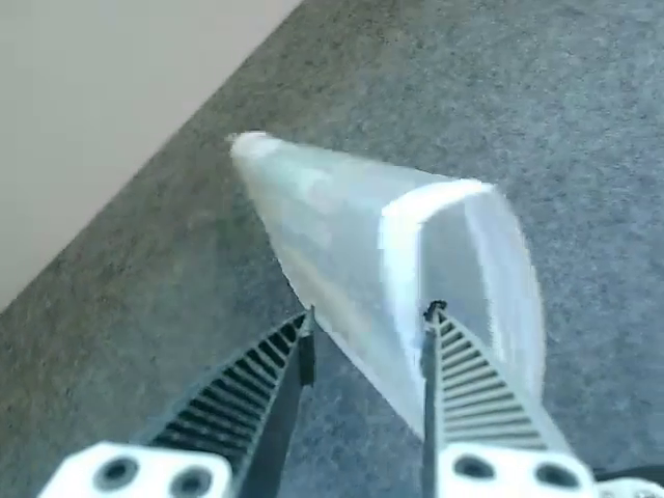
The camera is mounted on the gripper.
Operator: What's the distance from my viewpoint to the spot at pixel 560,295?
Robot: Somewhere near 28.5 cm.
Operator: does the spot at pixel 597,212 sit closer to the lens than the spot at pixel 181,131 does
Robot: yes
Operator: What's the z-distance of the spot at pixel 2,82 from the camera?
Robot: Estimated at 34.2 cm.
Operator: what depth is the spot at pixel 659,339 at
Robot: Somewhere near 26.0 cm.
Operator: camera to the spot at pixel 399,436 distance pls
Robot: About 28.7 cm.
Operator: For this image, determine the depth of the spot at pixel 230,332.
Robot: Somewhere near 35.5 cm.
